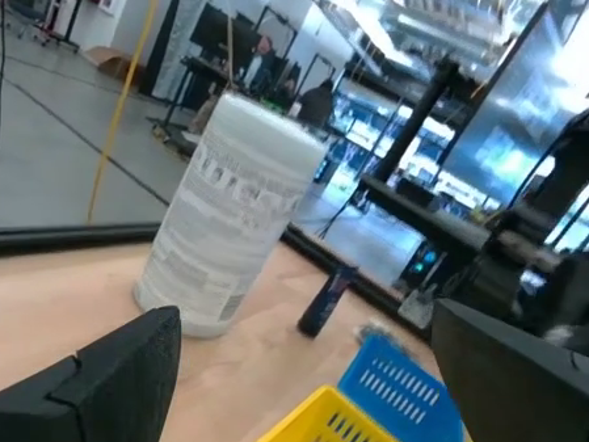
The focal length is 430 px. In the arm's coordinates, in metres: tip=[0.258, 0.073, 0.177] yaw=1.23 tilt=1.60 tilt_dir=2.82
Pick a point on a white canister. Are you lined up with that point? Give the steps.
White canister: at (256, 159)
Spot straight below the gripper: below the picture
Gap right in the picture ≈ -0.021 m
Gap up in the picture ≈ 0.246 m
Picture right, in the arm's axes = (cos(yaw), sin(yaw)) = (cos(1.23), sin(1.23)) = (0.334, 0.942)
Picture up, in the arm's axes = (-sin(yaw), cos(yaw)) = (-0.942, 0.334)
Move = gap right × picture right + gap up × picture up = -0.021 × (0.334, 0.942) + 0.246 × (-0.942, 0.334) = (-0.239, 0.062) m
Target = tip + move = (0.258, 0.073) + (-0.239, 0.062) = (0.019, 0.135) m
Distance to move = √((-0.239)² + 0.062²) = 0.247 m
Lined up (within 0.02 m)? 0.247 ≥ 0.02, so no
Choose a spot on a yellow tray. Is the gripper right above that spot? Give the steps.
Yellow tray: at (327, 438)
Spot straight below the gripper: below the picture
Gap right in the picture ≈ 0.125 m
Gap up in the picture ≈ 0.170 m
Picture right, in the arm's axes = (cos(yaw), sin(yaw)) = (cos(1.23), sin(1.23)) = (0.334, 0.942)
Picture up, in the arm's axes = (-sin(yaw), cos(yaw)) = (-0.942, 0.334)
Move = gap right × picture right + gap up × picture up = 0.125 × (0.334, 0.942) + 0.170 × (-0.942, 0.334) = (-0.118, 0.175) m
Target = tip + move = (0.258, 0.073) + (-0.118, 0.175) = (0.140, 0.248) m
Distance to move = √((-0.118)² + 0.175²) = 0.211 m
Lined up (within 0.02 m)? 0.211 ≥ 0.02, so no
